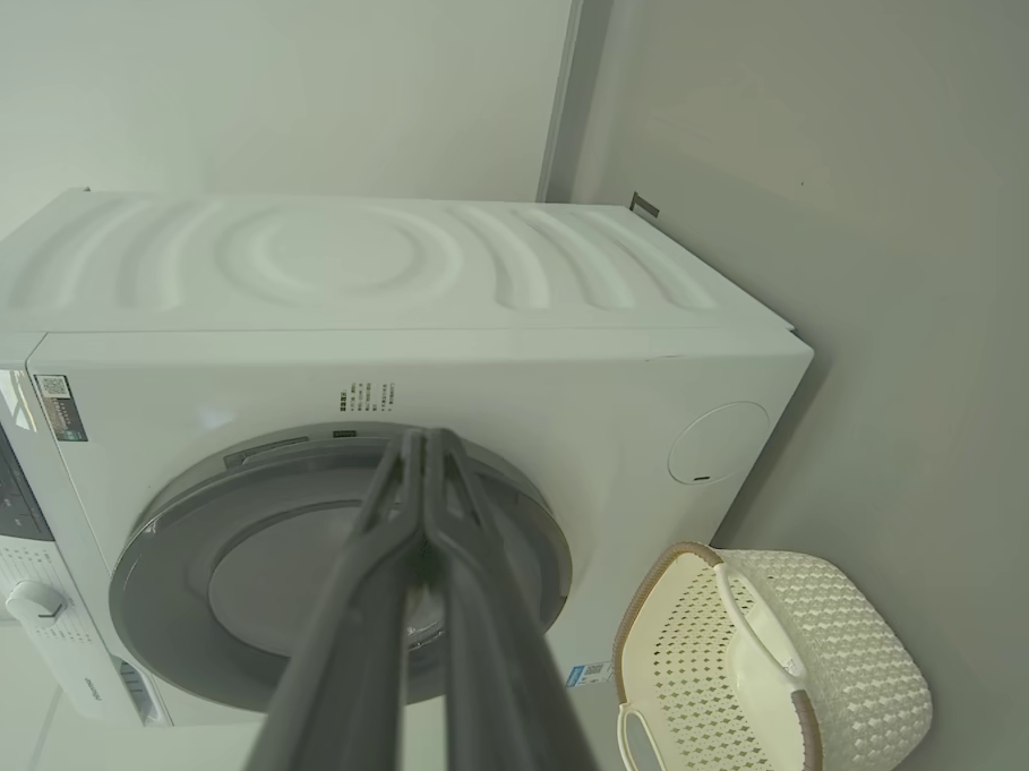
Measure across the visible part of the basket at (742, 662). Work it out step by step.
Actual span: about 29.8 cm
Endpoints: (615, 662), (912, 662)
Span in the image = 912 - 615 = 297 px
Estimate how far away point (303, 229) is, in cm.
62.2
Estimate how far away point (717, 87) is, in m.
0.694
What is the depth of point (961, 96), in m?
0.413
